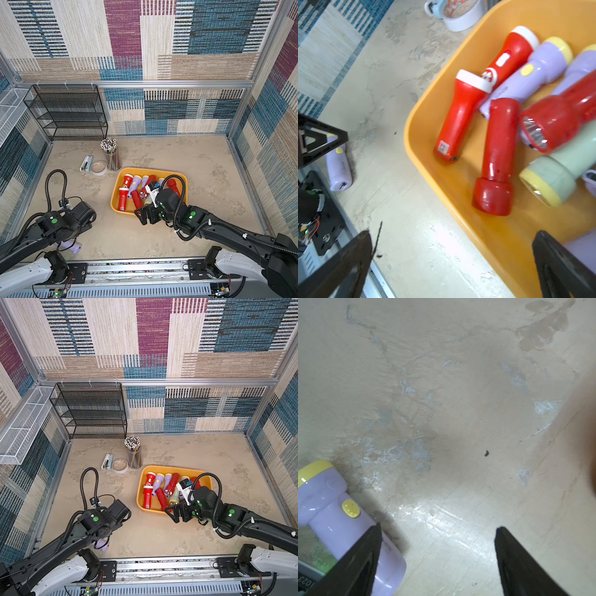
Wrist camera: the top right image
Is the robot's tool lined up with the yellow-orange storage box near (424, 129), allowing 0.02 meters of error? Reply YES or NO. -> NO
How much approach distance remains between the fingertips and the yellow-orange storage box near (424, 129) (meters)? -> 0.173 meters
